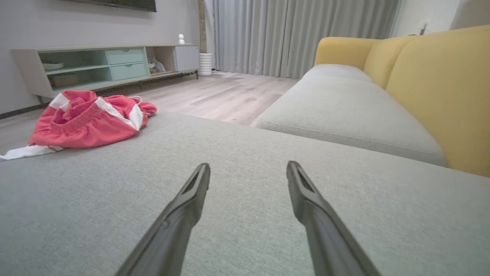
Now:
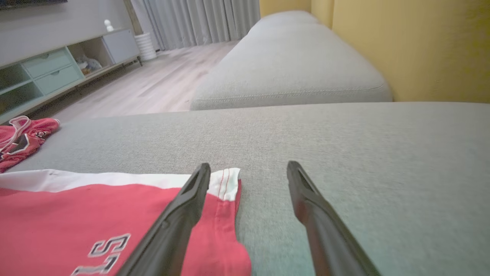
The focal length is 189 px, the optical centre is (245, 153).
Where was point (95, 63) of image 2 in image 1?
[160, 66]
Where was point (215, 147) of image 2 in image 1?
[311, 164]
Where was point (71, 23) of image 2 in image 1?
[153, 29]
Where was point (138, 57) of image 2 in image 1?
[196, 71]
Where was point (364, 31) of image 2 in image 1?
[423, 101]
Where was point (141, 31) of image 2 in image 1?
[206, 50]
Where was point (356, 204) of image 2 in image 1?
[441, 234]
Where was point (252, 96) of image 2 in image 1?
[318, 132]
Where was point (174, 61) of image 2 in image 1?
[226, 82]
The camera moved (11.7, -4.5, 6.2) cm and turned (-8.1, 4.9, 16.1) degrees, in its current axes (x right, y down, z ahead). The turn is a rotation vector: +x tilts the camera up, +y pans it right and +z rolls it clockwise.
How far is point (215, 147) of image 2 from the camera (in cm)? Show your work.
Same point in image 1: (311, 164)
Lens distortion: small
Without the rotation = (311, 164) rotated by (8.1, -4.9, -16.1) degrees = (291, 121)
Shift in x = 291 - 215 = 76 px
Pixels from centre = 291 - 245 = 46 px
Depth = (focal length · move right - pixels from centre · move ahead) / shift = (189 · 11.7 - 46 · 6.2) / 76 = (2211.3 - 285.2) / 76 = 1926.1 / 76 = 25.3 cm
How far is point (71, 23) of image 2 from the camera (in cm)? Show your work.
Same point in image 1: (153, 29)
Lens distortion: too large to triangulate
Estimated depth ≈ 206.2 cm
